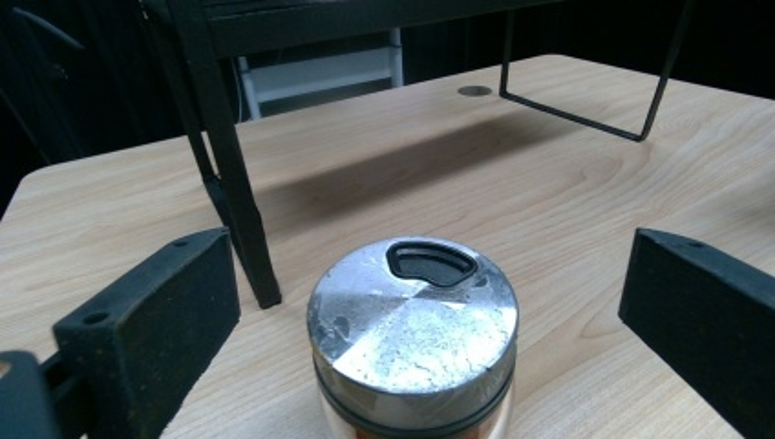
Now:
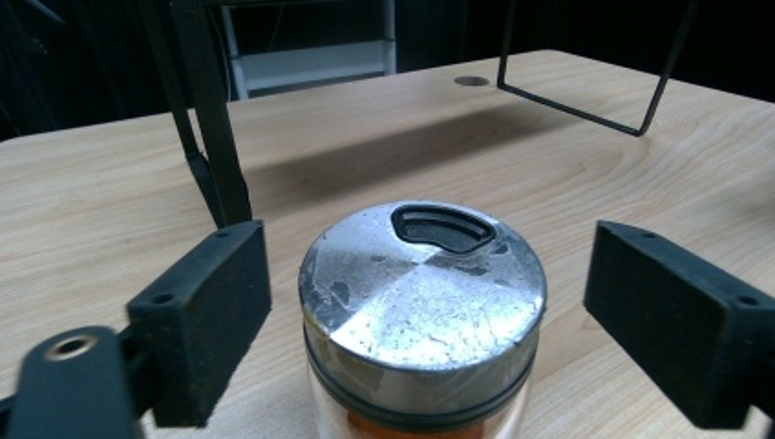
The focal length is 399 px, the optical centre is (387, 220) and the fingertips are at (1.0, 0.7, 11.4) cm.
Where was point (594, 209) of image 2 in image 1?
[594, 218]
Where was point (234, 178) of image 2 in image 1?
[247, 202]
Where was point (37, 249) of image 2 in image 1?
[71, 275]
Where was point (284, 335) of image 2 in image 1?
[298, 351]
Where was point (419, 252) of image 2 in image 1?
[409, 287]
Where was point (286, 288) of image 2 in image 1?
[299, 305]
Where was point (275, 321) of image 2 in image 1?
[290, 337]
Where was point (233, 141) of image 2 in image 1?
[243, 166]
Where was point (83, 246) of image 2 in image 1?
[112, 270]
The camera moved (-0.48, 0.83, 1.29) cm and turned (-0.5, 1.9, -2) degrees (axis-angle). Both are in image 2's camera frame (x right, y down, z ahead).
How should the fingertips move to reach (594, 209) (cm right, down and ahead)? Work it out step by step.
Same point in image 1: (594, 218)
Lens distortion: small
With the camera's turn undone = (594, 218) rotated by (0.5, -1.9, 2) degrees = (577, 221)
Parallax in x = 577 - 594 = -17 px
Pixels from centre = 577 - 387 = 190 px
Depth = (focal length * move right - pixels from centre * move ahead) / parallax = (399 * (-0.48) - 190 * 1.29) / (-17) = (-191.52 - 245.1) / (-17) = -436.62 / (-17) = 25.7 cm
Right of the camera: about 13.5 cm
Down from the camera: about -0.7 cm
Offset = (right, down, depth) - fingertips = (13.5, -0.7, 25.7) - (1.0, 0.7, 11.4) = (12.5, -1.4, 14.3) cm
Would the fingertips close on that exact spot? no
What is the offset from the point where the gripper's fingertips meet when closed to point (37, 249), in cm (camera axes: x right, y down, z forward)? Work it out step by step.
Same point in image 1: (71, 275)
Lens distortion: small, but the parallax is too slight for a reliable depth
Depth by eye: about 22.8 cm
Right of the camera: about -20.3 cm
Down from the camera: about 1.7 cm
Offset = (right, down, depth) - fingertips = (-20.3, 1.7, 22.8) - (1.0, 0.7, 11.4) = (-21.3, 1.0, 11.4) cm
Would the fingertips close on that exact spot? no
